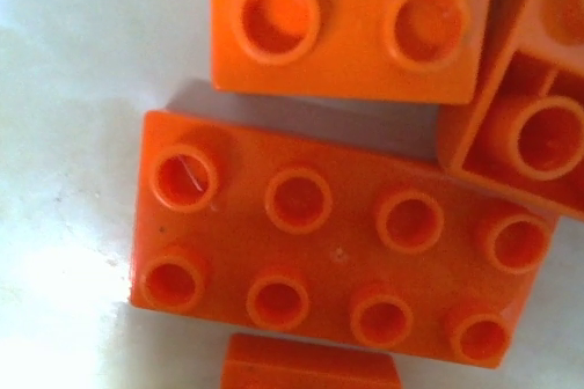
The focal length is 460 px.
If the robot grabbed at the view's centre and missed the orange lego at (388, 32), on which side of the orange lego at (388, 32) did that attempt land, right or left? left
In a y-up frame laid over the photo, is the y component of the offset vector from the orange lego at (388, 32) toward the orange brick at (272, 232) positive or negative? negative
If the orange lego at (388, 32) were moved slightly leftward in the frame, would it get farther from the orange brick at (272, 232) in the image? no
